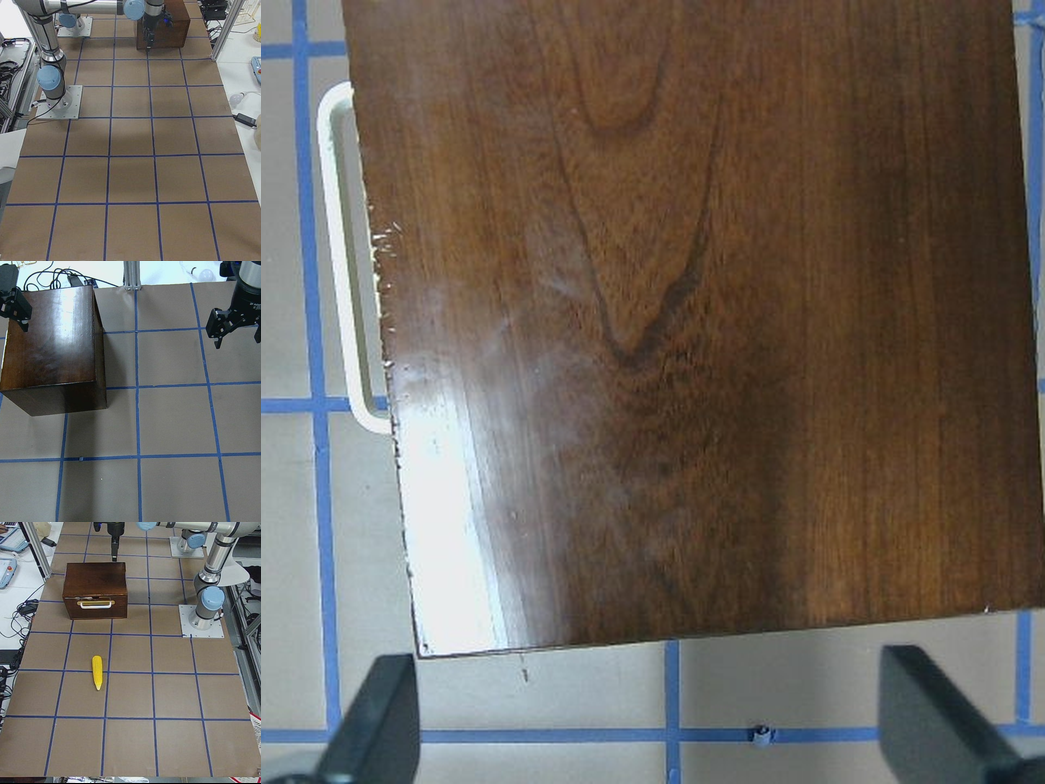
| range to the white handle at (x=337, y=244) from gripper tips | 30.5 centimetres |
